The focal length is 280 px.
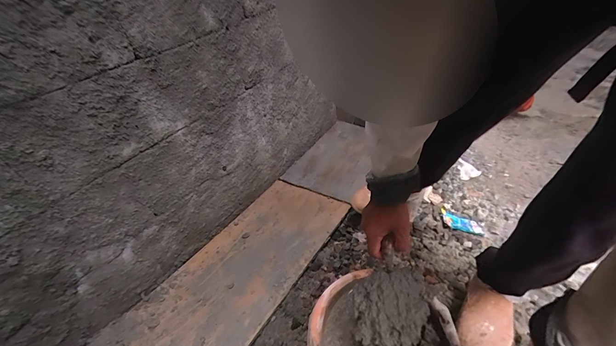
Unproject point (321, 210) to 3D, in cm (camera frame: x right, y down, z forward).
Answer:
(5.0, 14.4, 106.6)

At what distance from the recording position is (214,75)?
81.8 centimetres

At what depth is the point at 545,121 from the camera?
1.51 meters

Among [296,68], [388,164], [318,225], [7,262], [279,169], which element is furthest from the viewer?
[279,169]

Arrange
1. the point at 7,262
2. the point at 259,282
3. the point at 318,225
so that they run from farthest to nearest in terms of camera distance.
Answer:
1. the point at 318,225
2. the point at 259,282
3. the point at 7,262

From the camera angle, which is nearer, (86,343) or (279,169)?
(86,343)

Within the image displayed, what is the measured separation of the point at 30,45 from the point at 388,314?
743mm

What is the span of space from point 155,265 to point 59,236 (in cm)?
28.2

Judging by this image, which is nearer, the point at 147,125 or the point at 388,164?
the point at 388,164

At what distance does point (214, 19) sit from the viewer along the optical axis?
0.77m

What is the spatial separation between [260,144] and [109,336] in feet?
2.39

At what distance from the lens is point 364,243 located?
86.4cm

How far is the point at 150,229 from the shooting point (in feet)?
2.58

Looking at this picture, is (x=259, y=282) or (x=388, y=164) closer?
(x=388, y=164)

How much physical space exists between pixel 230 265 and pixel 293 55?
80.7cm

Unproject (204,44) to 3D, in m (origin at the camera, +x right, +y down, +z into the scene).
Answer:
(-0.287, -0.359, 0.770)

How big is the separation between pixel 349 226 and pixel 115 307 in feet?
2.42

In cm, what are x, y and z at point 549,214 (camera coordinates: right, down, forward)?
(37.6, 6.4, 43.2)

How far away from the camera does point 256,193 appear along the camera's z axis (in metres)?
1.13

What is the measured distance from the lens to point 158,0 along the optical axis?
64.2 cm

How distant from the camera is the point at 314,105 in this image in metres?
1.31

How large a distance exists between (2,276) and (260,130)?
75.6 cm

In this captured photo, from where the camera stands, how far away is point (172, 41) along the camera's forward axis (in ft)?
2.29
